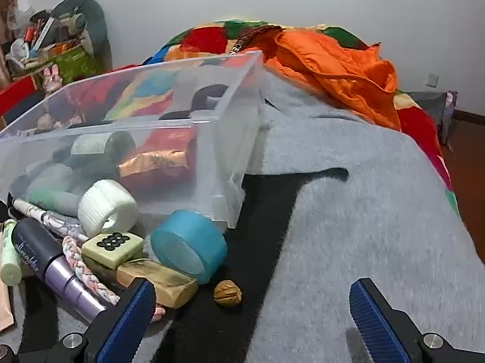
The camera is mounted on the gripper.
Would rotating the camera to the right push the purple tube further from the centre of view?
Yes
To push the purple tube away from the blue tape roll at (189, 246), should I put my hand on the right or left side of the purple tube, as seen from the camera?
Right
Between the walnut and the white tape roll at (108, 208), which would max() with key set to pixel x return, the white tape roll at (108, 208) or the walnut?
The walnut
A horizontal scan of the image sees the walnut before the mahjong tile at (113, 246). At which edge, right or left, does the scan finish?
Left
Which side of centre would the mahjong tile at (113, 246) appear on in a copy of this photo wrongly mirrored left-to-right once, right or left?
Right
